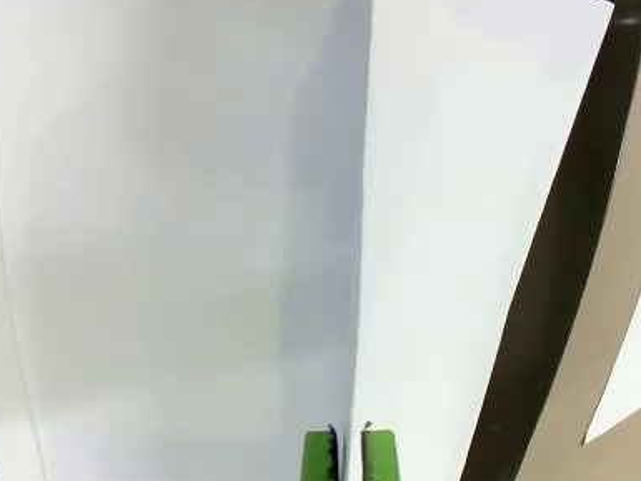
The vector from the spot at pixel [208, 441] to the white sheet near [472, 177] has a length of 142mm.
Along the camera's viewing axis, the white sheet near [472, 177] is 229mm out.
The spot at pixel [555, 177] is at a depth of 256mm.
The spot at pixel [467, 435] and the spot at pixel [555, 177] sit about 147mm from each other.
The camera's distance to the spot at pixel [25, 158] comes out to 138mm.
